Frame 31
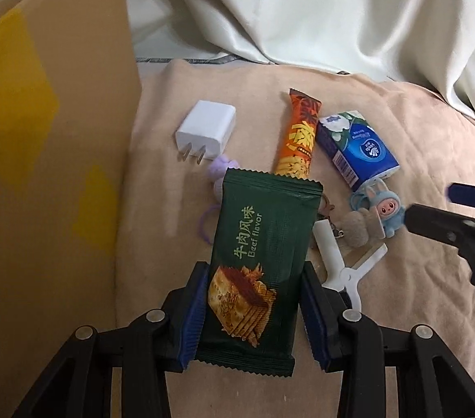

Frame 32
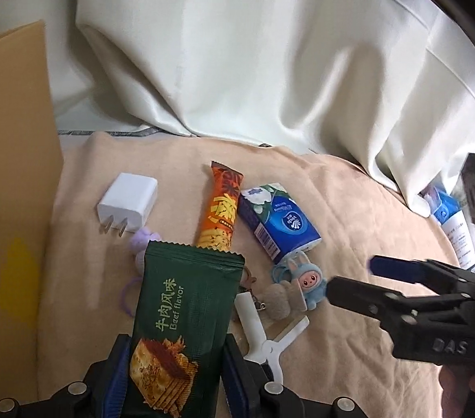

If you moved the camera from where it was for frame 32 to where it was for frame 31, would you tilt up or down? down
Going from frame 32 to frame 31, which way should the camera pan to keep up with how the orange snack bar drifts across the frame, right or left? right
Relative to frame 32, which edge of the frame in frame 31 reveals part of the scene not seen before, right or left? left
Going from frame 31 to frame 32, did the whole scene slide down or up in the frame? down
